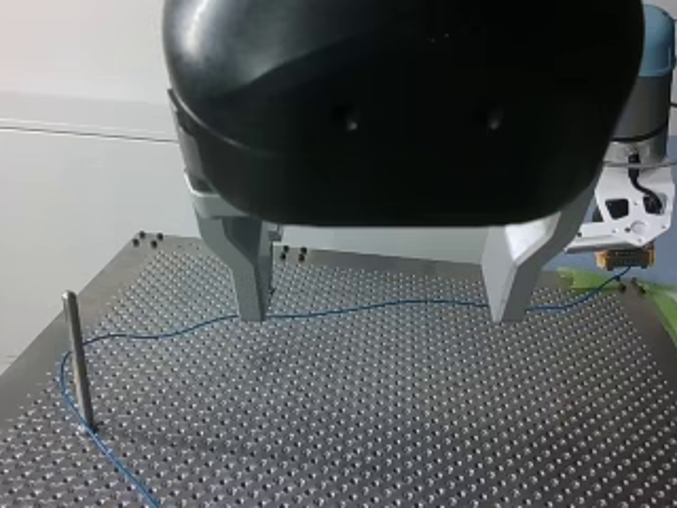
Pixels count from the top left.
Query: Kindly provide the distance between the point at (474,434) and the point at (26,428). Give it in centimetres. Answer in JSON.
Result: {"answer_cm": 45.7}
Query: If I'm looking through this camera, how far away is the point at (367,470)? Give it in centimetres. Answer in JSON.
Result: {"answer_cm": 61.3}
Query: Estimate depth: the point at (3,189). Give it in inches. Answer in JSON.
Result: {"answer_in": 61.9}
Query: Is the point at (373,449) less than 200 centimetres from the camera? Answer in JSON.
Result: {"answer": true}
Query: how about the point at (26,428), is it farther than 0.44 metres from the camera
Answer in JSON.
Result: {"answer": true}
